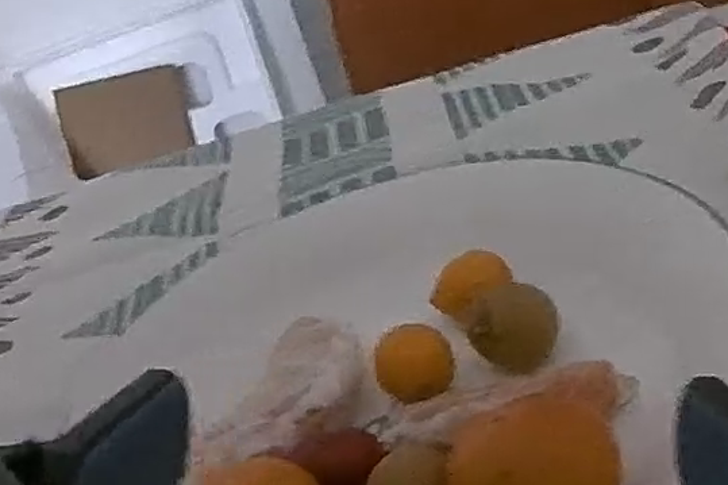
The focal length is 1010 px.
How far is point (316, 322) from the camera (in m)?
0.327
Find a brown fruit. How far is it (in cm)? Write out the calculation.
Position in the image: (515, 326)
Endpoints: (474, 304), (554, 348)
Span in the image = sqrt((554 - 474)**2 + (348 - 304)**2) = 91 px
Real span ~ 2.7 cm
Distance from the camera = focal length * real span / span in the image = 1010 * 2.7 / 91 = 30.0 cm
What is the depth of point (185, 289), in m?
0.336
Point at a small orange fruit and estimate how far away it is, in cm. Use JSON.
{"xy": [536, 472], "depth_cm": 21.9}
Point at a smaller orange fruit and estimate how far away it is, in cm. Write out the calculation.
Position in the image: (477, 270)
Endpoints: (434, 307), (499, 256)
Span in the image = sqrt((499 - 434)**2 + (307 - 256)**2) = 83 px
Real span ~ 2.6 cm
Distance from the camera = focal length * real span / span in the image = 1010 * 2.6 / 83 = 31.6 cm
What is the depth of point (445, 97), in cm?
50.6
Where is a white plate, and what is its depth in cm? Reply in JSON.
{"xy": [650, 283], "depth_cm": 28.8}
